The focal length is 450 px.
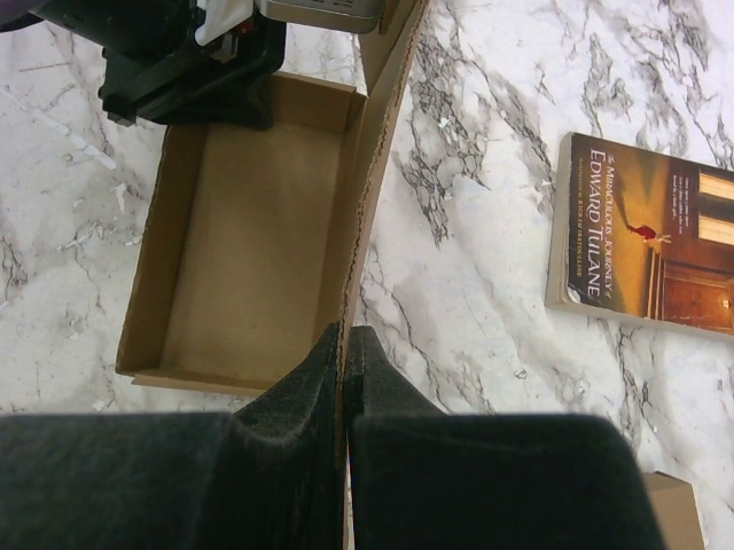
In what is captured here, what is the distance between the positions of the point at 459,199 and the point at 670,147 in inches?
7.14

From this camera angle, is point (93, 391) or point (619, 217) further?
point (619, 217)

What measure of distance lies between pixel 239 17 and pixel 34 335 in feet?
0.735

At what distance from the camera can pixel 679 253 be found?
0.313 m

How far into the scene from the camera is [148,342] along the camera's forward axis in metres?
0.254

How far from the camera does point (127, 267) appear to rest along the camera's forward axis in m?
0.279

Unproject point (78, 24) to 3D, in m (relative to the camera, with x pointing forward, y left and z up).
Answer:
(0.165, 0.107, 0.093)

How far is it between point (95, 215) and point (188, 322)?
0.090 m

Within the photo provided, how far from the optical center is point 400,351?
0.294 meters

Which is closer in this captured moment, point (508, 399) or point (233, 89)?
point (233, 89)

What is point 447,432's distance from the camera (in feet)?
0.109

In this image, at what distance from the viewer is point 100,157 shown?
287mm

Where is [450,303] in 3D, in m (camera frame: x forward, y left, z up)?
(0.304, -0.054, -0.017)

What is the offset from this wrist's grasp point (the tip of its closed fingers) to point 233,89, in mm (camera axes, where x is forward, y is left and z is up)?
(76, 61, 112)

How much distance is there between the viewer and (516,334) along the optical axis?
12.09 inches

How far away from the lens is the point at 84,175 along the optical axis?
28.4 cm

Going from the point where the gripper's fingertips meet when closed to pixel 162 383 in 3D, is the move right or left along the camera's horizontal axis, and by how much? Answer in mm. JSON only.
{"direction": "left", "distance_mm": 103}

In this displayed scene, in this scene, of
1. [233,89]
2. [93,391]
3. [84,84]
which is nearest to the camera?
[233,89]

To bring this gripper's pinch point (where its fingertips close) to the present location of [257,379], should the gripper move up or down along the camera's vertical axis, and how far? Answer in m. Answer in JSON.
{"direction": "down", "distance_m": 0.045}

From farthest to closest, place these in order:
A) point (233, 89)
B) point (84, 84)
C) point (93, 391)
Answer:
point (84, 84) > point (93, 391) > point (233, 89)

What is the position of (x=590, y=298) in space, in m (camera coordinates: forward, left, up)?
(0.291, -0.143, -0.014)

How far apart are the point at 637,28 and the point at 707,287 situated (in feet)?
0.710

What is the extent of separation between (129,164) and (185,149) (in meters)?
0.047

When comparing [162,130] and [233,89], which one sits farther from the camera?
[162,130]

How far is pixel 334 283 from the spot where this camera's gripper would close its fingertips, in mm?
127

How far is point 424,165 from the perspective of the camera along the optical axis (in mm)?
317

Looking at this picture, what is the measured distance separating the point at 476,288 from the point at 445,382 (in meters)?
0.067
